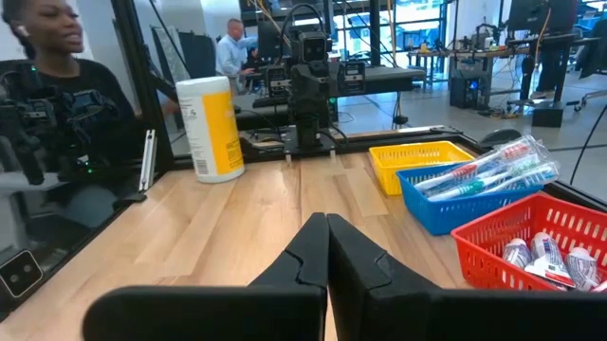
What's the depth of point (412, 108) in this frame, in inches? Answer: 193.5
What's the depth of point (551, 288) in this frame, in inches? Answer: 8.9
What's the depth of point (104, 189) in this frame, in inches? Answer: 27.7
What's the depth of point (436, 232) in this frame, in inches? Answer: 15.6
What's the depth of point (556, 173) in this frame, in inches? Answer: 14.5
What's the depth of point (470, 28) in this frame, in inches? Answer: 175.4
